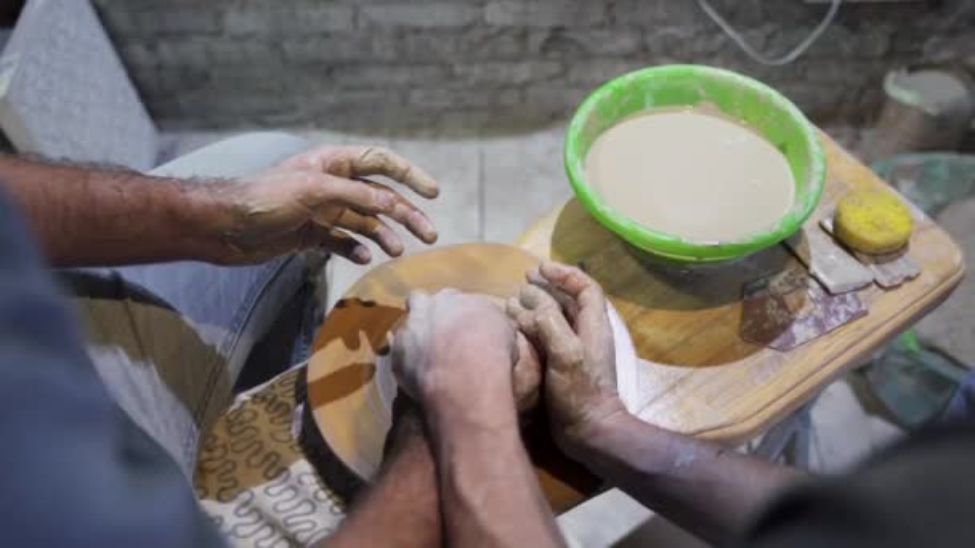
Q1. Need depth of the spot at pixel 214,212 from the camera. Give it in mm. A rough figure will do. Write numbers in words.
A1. One thousand forty millimetres

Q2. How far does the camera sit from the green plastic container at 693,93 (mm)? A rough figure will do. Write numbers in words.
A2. One thousand one hundred twenty-five millimetres

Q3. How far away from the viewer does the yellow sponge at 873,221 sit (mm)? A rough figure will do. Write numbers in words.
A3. One thousand sixty-one millimetres

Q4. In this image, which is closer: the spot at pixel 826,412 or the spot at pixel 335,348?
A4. The spot at pixel 335,348

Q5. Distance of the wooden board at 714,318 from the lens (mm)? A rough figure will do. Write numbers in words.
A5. One thousand forty-seven millimetres

